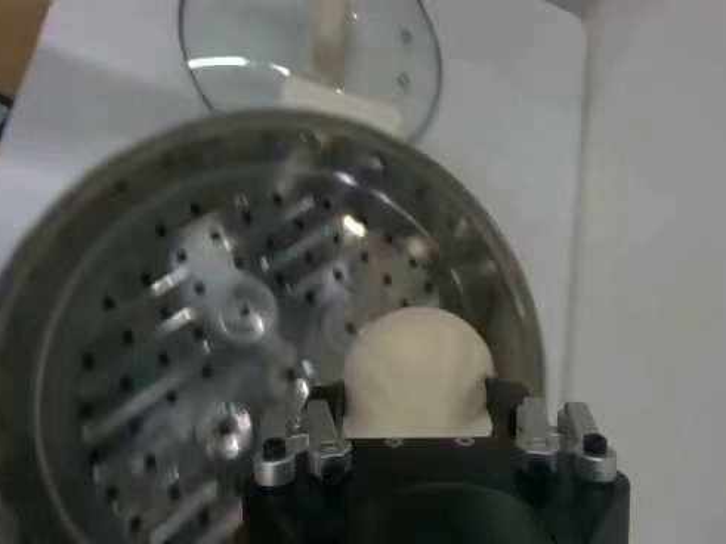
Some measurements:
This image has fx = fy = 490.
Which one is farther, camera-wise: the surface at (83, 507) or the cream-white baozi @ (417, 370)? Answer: The surface at (83, 507)
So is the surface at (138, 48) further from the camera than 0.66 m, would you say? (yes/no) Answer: No
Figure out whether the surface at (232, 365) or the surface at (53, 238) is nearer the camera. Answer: The surface at (53, 238)
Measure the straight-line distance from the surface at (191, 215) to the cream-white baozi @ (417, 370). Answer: 0.191 m
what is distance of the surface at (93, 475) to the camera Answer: 0.283 m
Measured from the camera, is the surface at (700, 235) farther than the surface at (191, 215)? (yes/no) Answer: Yes
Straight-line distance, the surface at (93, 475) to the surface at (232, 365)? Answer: 0.095 m
